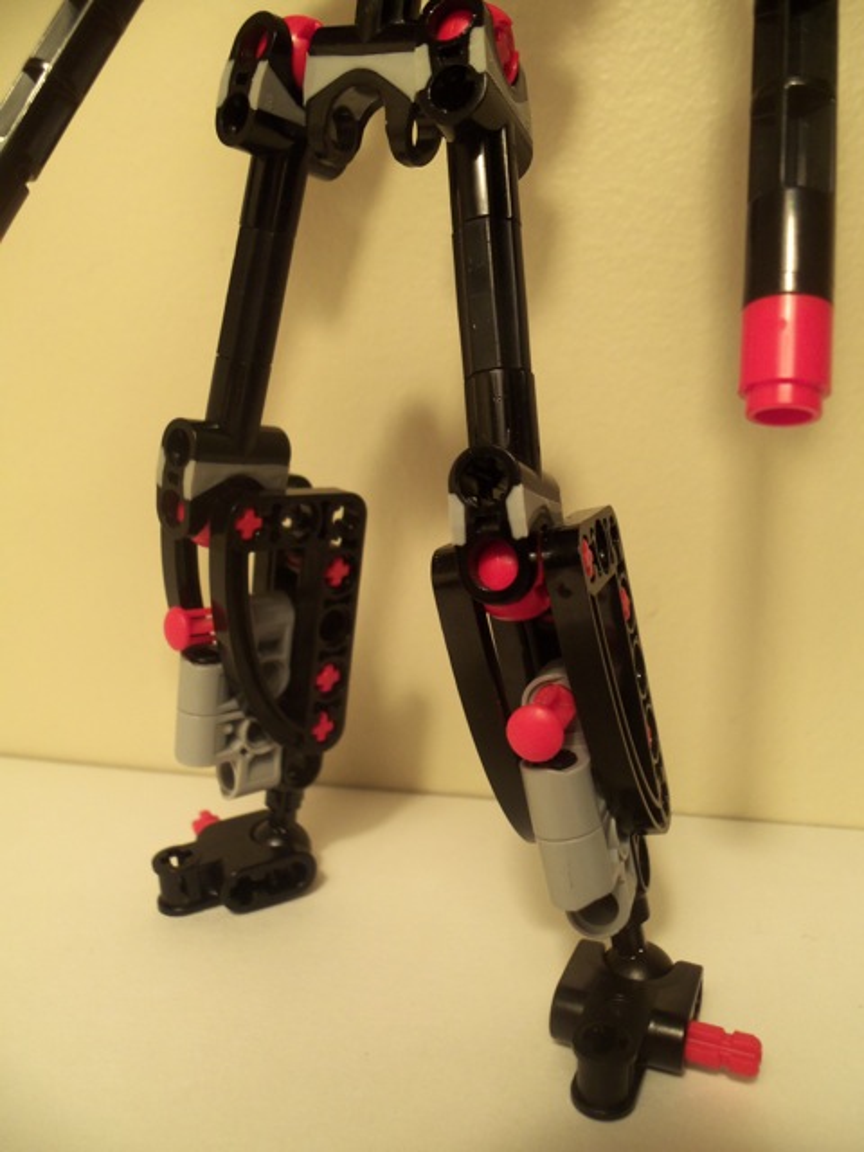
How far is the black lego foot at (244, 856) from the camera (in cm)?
15.9
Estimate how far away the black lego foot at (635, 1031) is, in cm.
12.2
